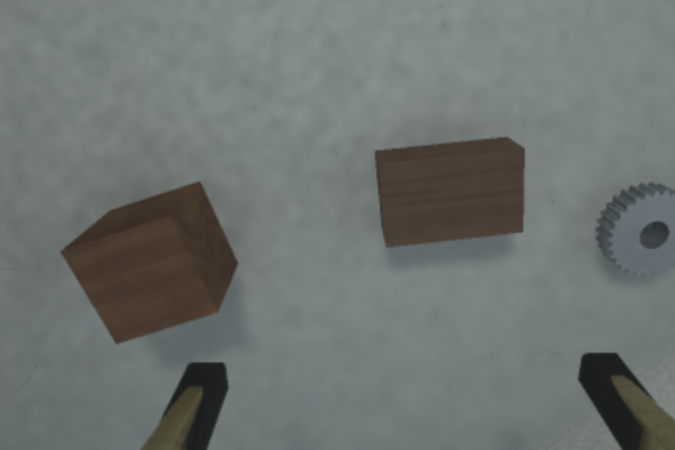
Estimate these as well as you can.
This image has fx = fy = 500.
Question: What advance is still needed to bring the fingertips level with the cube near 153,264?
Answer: The cube near 153,264 is 7 centimetres ahead.

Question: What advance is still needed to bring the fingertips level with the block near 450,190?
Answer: The block near 450,190 is 9 centimetres ahead.

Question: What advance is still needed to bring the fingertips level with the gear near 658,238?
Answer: The gear near 658,238 is 11 centimetres ahead.

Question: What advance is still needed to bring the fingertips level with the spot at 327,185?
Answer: The spot at 327,185 is 11 centimetres ahead.

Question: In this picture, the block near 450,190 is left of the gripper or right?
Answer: Right, judging by the image.

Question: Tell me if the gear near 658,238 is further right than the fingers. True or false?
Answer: True.

